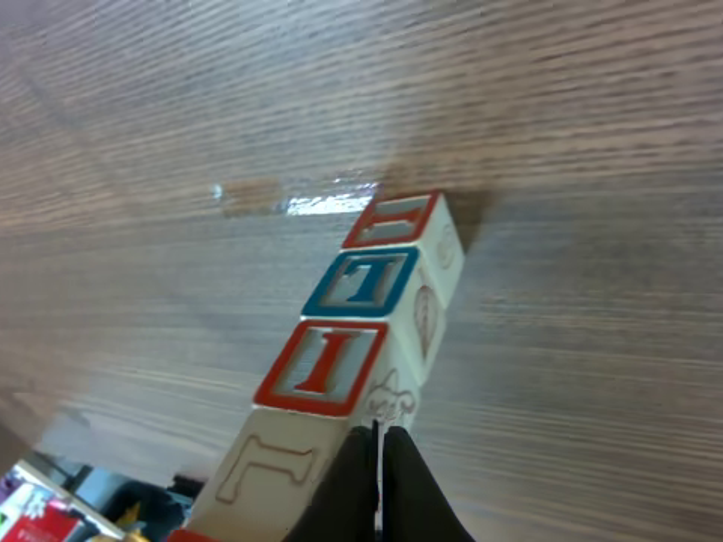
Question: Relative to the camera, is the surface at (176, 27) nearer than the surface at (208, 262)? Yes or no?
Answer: yes

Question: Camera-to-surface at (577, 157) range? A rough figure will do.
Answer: ~141 mm

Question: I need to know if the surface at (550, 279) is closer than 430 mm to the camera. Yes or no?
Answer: yes

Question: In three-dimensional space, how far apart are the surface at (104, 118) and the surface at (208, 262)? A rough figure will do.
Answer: ~79 mm

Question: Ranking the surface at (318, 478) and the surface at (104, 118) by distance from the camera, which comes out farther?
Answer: the surface at (104, 118)

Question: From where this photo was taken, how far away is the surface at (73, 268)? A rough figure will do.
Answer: ~307 mm

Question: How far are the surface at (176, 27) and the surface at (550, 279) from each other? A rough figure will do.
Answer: ~155 mm

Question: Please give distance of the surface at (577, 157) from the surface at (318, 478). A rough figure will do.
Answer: ~113 mm

